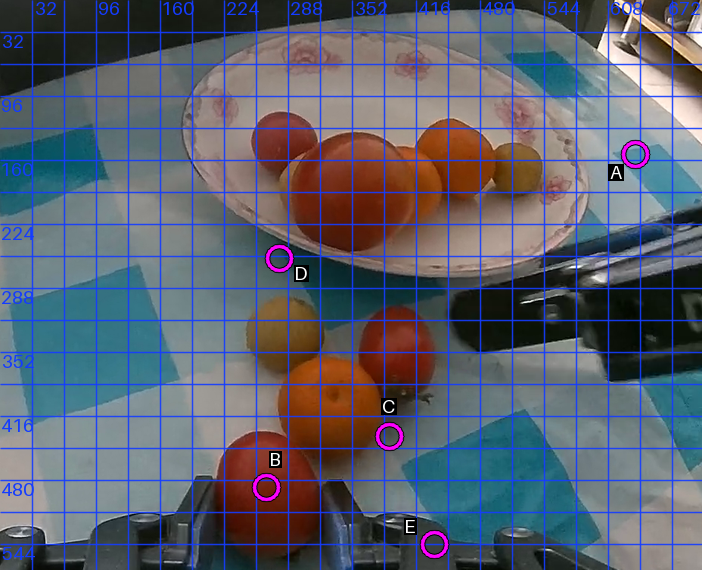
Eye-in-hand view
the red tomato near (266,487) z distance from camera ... 12.9 centimetres
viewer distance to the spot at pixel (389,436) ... 18.2 centimetres
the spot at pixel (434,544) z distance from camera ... 9.4 centimetres
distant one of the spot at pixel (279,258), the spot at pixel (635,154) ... the spot at pixel (635,154)
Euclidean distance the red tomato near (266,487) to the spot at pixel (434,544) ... 5.0 centimetres
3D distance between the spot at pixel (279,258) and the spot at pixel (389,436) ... 8.5 centimetres
